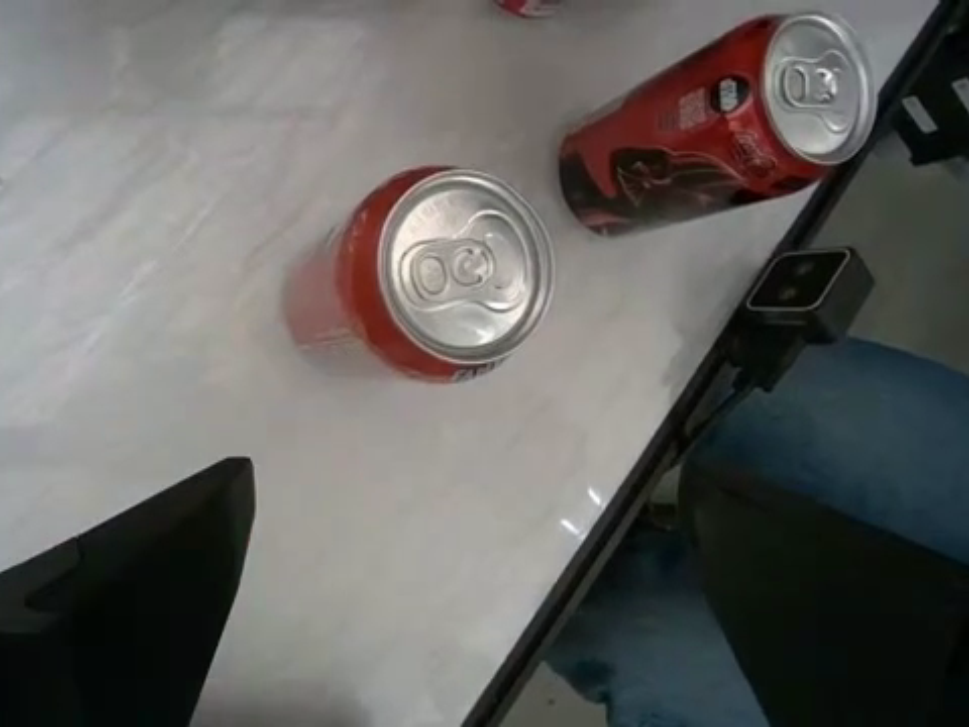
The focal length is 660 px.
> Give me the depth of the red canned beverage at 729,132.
22.8 centimeters
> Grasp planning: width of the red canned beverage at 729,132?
6.1 centimeters
